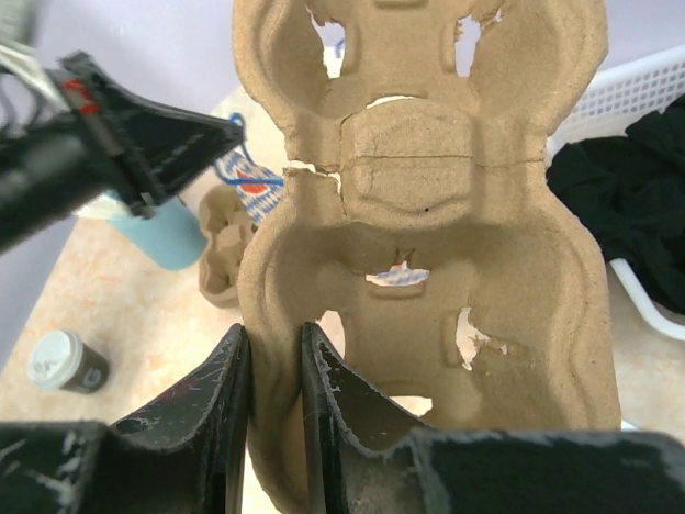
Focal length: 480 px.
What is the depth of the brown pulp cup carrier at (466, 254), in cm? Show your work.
Real span ≈ 9.7 cm
Endpoints: (242, 262), (598, 250)
Span in pixels = √((598 - 242)² + (262 - 250)²) = 356 px
Distance from the camera = focal length × real span / span in pixels = 480 × 9.7 / 356 = 13.1 cm
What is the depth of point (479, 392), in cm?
16.2
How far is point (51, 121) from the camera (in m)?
0.275
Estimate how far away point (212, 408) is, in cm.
8.2
